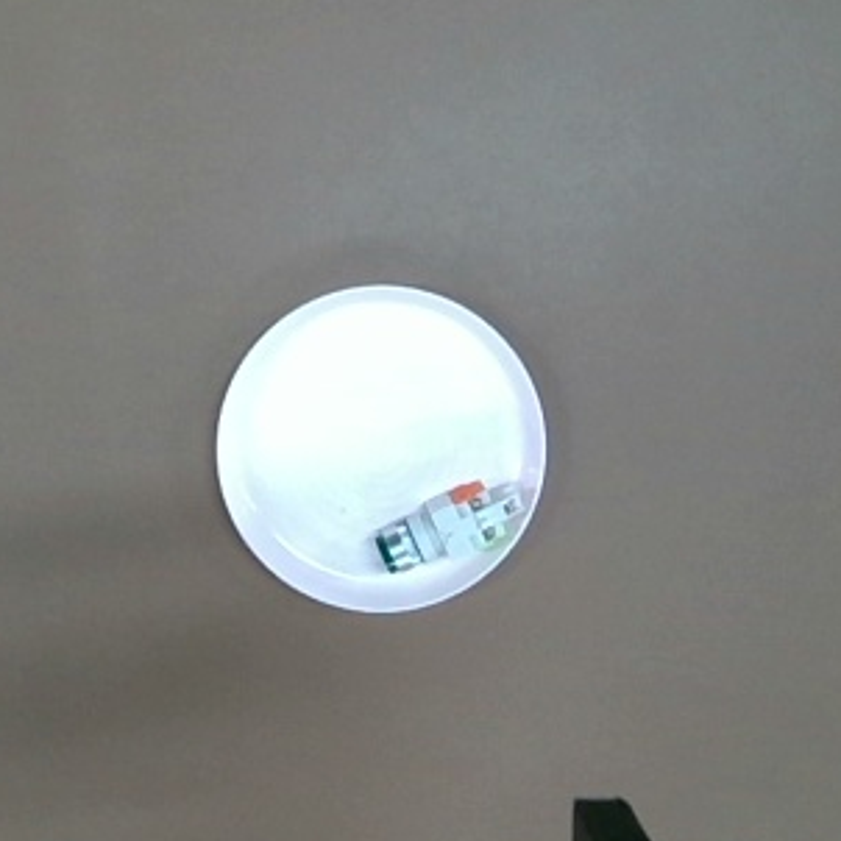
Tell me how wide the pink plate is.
Approx. 18.5 centimeters
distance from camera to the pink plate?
Approx. 61.7 centimeters
